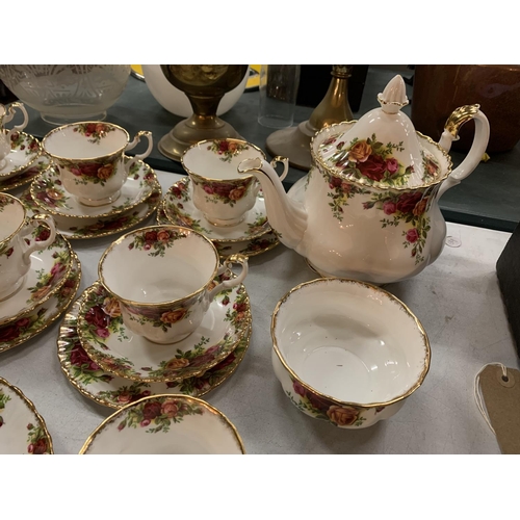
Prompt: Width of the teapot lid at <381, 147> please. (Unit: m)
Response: ~0.099 m.

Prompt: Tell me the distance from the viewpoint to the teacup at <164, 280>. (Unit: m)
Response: ~0.556 m.

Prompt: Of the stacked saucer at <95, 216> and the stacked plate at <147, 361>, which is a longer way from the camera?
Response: The stacked saucer.

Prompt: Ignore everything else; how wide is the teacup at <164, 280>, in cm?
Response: ~10.1 cm.

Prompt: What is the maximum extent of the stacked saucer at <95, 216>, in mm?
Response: ~144 mm.

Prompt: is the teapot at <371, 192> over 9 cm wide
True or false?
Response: True.

